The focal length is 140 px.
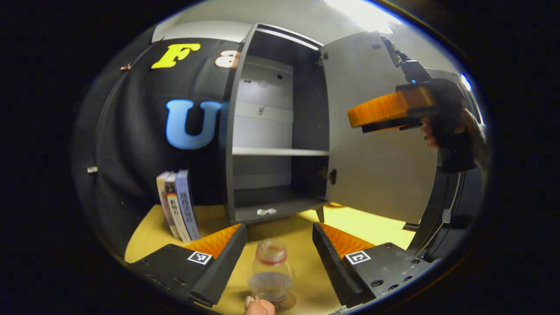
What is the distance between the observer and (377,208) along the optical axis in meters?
0.312

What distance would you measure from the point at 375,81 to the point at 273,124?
0.524 meters

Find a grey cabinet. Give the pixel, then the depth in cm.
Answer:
(262, 131), 67.1 cm

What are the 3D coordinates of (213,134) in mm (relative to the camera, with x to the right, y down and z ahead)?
(-352, -152, 699)

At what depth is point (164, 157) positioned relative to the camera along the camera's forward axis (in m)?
0.568

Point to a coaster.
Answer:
[289,302]

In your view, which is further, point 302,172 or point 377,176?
point 302,172

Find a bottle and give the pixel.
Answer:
(271, 275)

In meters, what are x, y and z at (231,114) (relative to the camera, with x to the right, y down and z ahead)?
(-0.111, -0.121, 0.305)

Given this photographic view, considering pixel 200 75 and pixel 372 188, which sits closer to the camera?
pixel 372 188

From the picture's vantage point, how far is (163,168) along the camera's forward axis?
56.8 cm

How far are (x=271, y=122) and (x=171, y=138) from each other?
549 millimetres

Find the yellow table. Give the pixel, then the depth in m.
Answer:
(302, 229), 0.504 m

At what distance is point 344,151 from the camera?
0.436m

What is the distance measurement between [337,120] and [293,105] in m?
0.354

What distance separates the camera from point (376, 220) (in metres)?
0.495

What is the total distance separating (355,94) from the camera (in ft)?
1.232

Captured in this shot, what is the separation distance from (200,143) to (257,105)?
0.378m

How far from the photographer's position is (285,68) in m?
0.689

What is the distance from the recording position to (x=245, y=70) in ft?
1.919

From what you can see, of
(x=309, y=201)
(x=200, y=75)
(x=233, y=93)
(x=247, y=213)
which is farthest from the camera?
(x=200, y=75)
